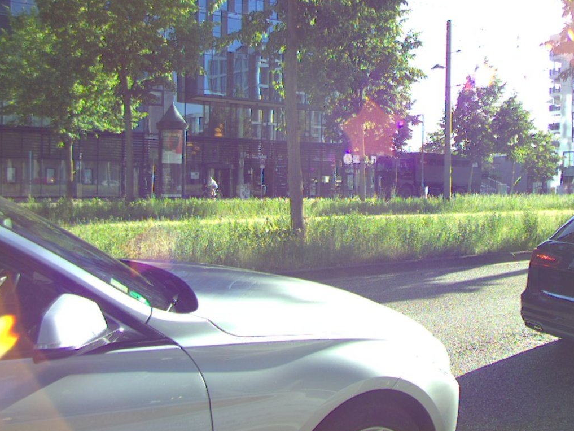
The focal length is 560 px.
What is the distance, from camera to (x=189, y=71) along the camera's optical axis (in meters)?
20.8

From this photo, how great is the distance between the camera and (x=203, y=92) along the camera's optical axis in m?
44.3

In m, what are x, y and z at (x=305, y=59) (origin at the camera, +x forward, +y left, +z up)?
(22.97, -0.76, 6.33)

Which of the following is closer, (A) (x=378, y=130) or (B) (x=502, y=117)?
(B) (x=502, y=117)

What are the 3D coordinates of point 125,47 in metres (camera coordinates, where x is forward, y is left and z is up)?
(17.95, 5.32, 5.32)

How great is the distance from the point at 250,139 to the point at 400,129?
1539 cm

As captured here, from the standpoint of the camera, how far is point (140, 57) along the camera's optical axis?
17.3m

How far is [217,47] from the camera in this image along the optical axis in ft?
29.2

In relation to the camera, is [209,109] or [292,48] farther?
[209,109]

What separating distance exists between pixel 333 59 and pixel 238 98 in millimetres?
26576

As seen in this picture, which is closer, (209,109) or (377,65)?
(377,65)

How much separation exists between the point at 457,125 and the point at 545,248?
1609 inches

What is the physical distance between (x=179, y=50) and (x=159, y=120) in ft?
34.6

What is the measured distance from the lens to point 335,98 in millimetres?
22894

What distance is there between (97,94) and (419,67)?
49.7 ft

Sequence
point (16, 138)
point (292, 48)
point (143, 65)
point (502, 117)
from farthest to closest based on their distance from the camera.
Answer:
point (16, 138) → point (502, 117) → point (143, 65) → point (292, 48)

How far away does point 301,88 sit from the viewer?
2214 centimetres

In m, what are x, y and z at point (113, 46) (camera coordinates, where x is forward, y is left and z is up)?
(18.02, 5.71, 5.37)

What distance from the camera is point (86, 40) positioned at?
17.6m

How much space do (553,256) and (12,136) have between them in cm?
4166

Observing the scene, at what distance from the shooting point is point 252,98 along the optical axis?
156ft

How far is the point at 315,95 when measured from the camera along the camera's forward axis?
22.0 m

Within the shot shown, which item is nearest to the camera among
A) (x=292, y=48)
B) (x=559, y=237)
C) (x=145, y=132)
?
(x=559, y=237)
